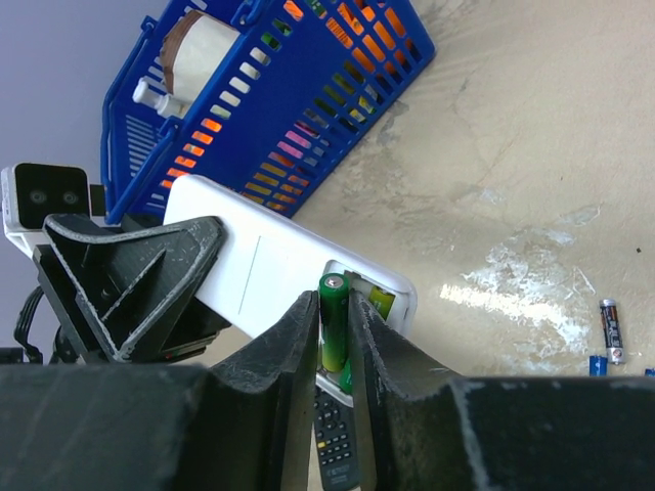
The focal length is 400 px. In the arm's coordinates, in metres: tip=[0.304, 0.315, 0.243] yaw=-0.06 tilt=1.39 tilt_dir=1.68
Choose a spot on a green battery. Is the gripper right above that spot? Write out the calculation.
Green battery: at (335, 285)
Where the gripper would land: (535, 372)
Gap right in the picture ~ 0.012 m, after correcting for the viewing angle (in raw pixels, the point is left of the landing spot)
Gap up in the picture ~ 0.000 m
Picture right, in the arm's axes = (cos(yaw), sin(yaw)) = (cos(-0.06), sin(-0.06)) = (0.998, -0.060)
Picture up, in the arm's axes = (-sin(yaw), cos(yaw)) = (0.060, 0.998)
Move = gap right * picture right + gap up * picture up = 0.012 * (0.998, -0.060) + 0.000 * (0.060, 0.998) = (0.012, -0.001) m
Target = tip + move = (0.304, 0.315) + (0.012, -0.001) = (0.316, 0.314) m
Distance to move = sqrt(0.012**2 + (-0.001)**2) = 0.012 m
Lined up (within 0.02 m)? 0.012 < 0.02, so yes
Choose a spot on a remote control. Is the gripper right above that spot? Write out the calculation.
Remote control: at (333, 416)
Where the gripper would land: (535, 372)
Gap right in the picture ~ -0.183 m
Gap up in the picture ~ -0.024 m
Picture right, in the arm's axes = (cos(yaw), sin(yaw)) = (cos(-0.06), sin(-0.06)) = (0.998, -0.060)
Picture up, in the arm's axes = (-sin(yaw), cos(yaw)) = (0.060, 0.998)
Move = gap right * picture right + gap up * picture up = -0.183 * (0.998, -0.060) + (-0.024) * (0.060, 0.998) = (-0.184, -0.013) m
Target = tip + move = (0.304, 0.315) + (-0.184, -0.013) = (0.120, 0.302) m
Distance to move = sqrt((-0.184)**2 + (-0.013)**2) = 0.184 m
Lined up (within 0.02 m)? 0.184 >= 0.02, so no
